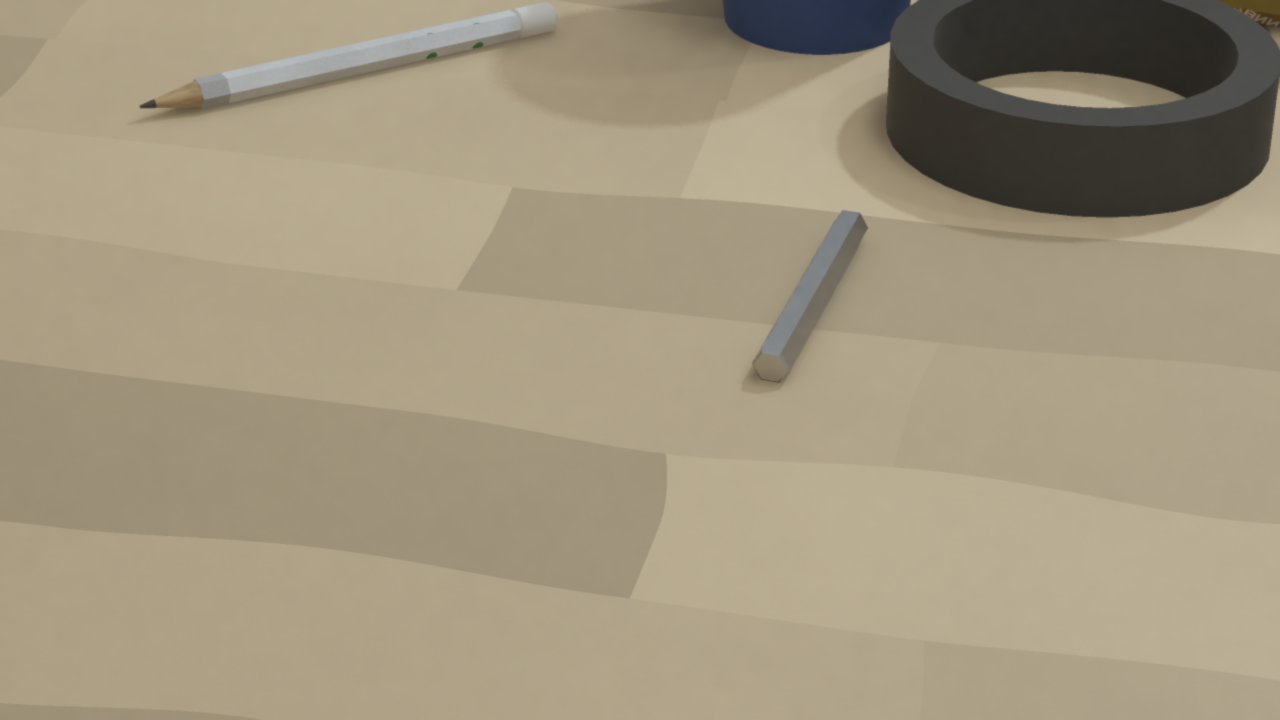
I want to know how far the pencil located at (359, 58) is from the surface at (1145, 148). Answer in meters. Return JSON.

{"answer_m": 0.209}

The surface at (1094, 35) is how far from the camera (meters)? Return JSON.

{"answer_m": 0.746}

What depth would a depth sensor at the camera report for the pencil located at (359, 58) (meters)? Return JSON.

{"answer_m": 0.743}

